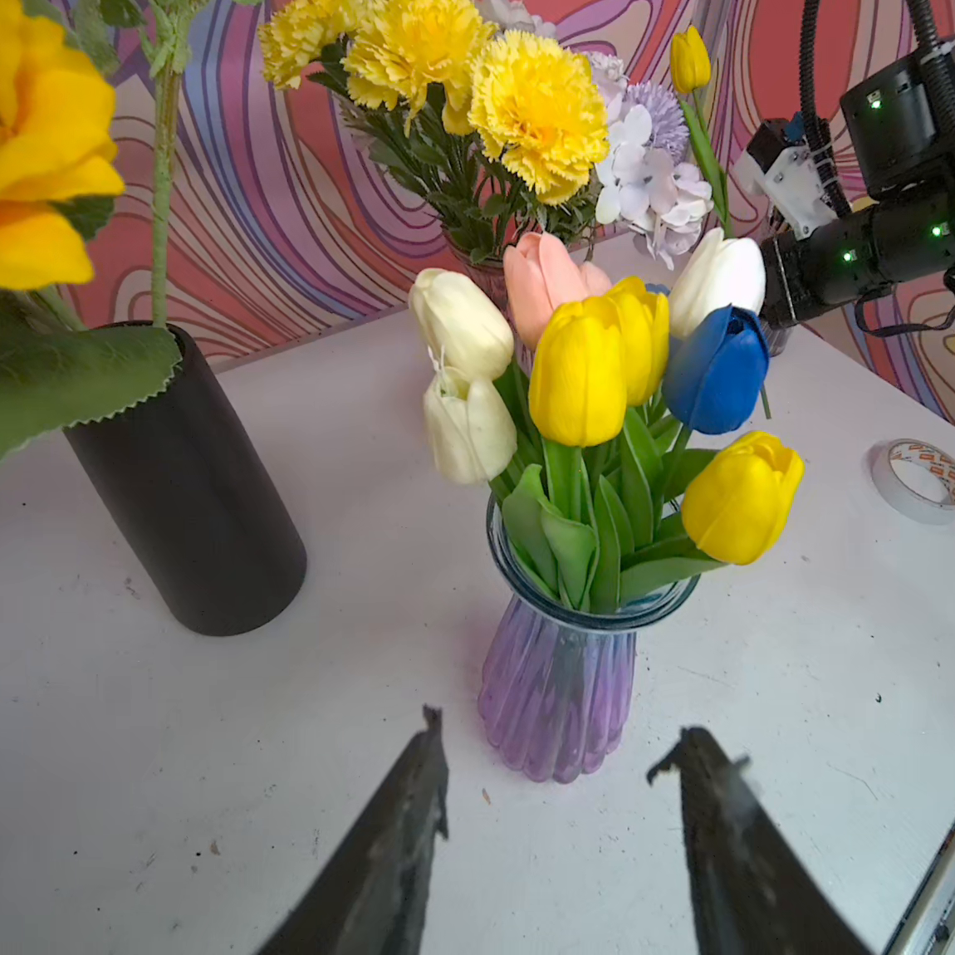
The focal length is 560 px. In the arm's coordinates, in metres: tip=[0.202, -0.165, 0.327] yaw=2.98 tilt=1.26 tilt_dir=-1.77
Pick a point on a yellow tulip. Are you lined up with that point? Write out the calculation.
Yellow tulip: at (740, 492)
Spot straight below the gripper: below the image
Offset right in the image ≈ 0.059 m
Offset up in the image ≈ 0.080 m
Image right, in the arm's axes = (cos(yaw), sin(yaw)) = (cos(2.98), sin(2.98)) = (-0.987, 0.161)
Image up, in the arm's axes = (-sin(yaw), cos(yaw)) = (-0.161, -0.987)
Move = offset right * image right + offset up * image up = 0.059 * (-0.987, 0.161) + 0.080 * (-0.161, -0.987) = (-0.071, -0.069) m
New position = tip + move = (0.202, -0.165) + (-0.071, -0.069) = (0.131, -0.234) m
Distance to move = sqrt((-0.071)^2 + (-0.069)^2) = 0.099 m
Lined up (within 0.02 m)? 0.099 >= 0.02, so no
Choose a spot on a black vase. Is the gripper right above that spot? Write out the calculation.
Black vase: at (169, 458)
Spot straight below the gripper: below the image
Offset right in the image ≈ -0.197 m
Offset up in the image ≈ 0.180 m
Image right, in the arm's axes = (cos(yaw), sin(yaw)) = (cos(2.98), sin(2.98)) = (-0.987, 0.161)
Image up, in the arm's axes = (-sin(yaw), cos(yaw)) = (-0.161, -0.987)
Move = offset right * image right + offset up * image up = -0.197 * (-0.987, 0.161) + 0.180 * (-0.161, -0.987) = (0.165, -0.209) m
New position = tip + move = (0.202, -0.165) + (0.165, -0.209) = (0.367, -0.374) m
Distance to move = sqrt(0.165^2 + (-0.209)^2) = 0.266 m
Lined up (within 0.02 m)? 0.266 >= 0.02, so no
